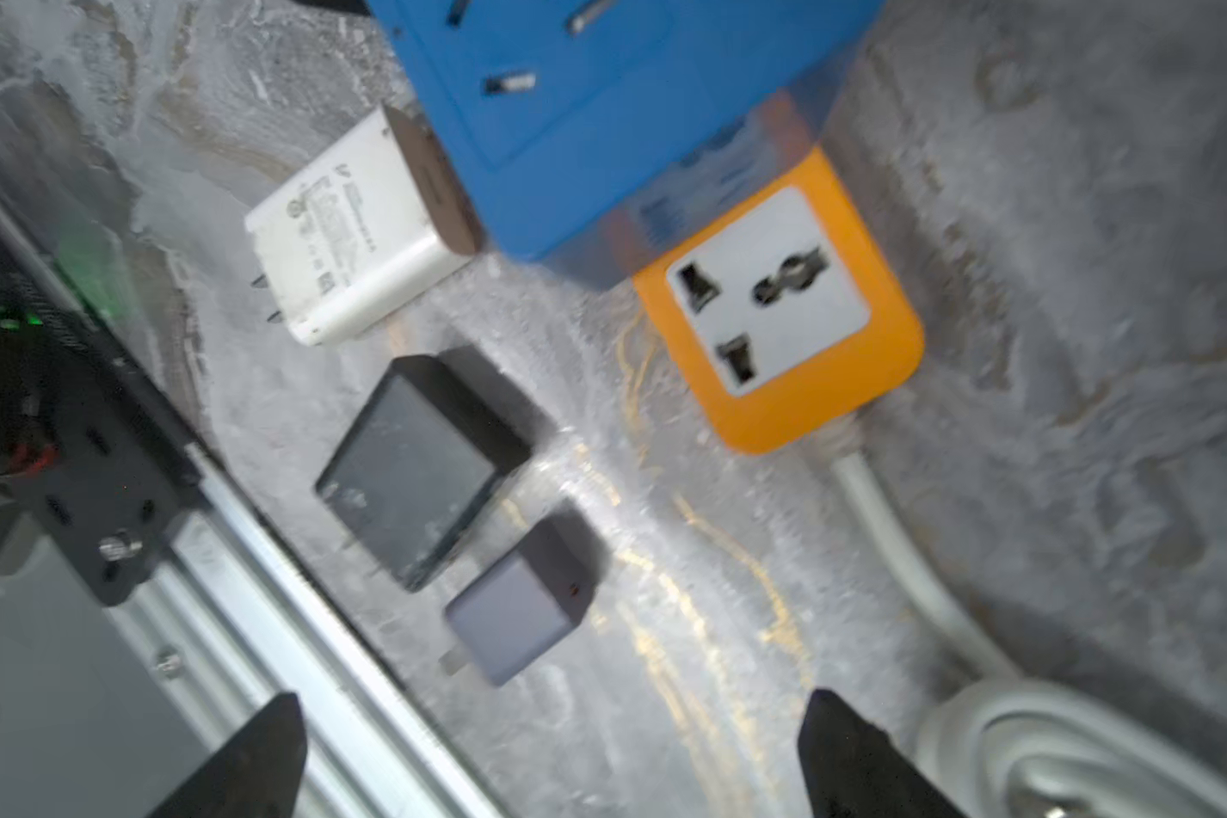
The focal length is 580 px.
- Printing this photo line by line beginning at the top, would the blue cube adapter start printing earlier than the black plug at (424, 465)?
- yes
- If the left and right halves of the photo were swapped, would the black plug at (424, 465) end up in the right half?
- yes
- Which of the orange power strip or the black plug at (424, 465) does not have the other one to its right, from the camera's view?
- the orange power strip
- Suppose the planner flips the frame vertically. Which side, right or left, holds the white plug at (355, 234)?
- left
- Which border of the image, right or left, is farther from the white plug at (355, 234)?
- right
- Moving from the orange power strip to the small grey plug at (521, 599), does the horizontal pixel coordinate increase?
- no
